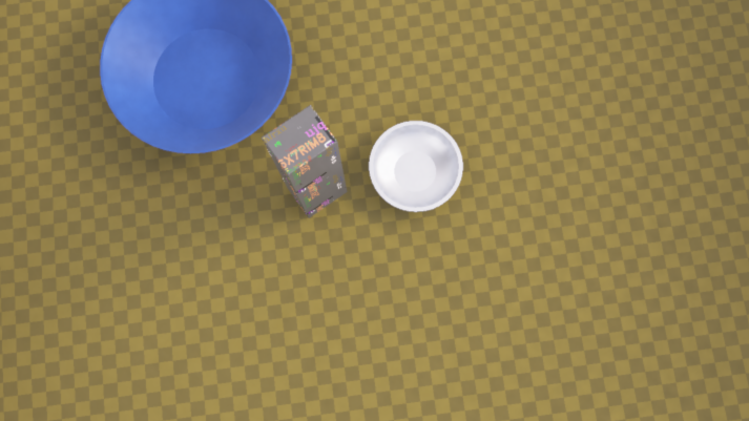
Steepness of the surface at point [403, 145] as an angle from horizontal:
28°
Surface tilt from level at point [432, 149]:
27°
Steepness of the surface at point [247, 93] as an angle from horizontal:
0°
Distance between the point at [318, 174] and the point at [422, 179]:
151mm
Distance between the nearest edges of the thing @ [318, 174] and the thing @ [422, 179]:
25mm
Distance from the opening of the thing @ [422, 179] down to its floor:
22mm
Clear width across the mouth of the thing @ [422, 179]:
82mm
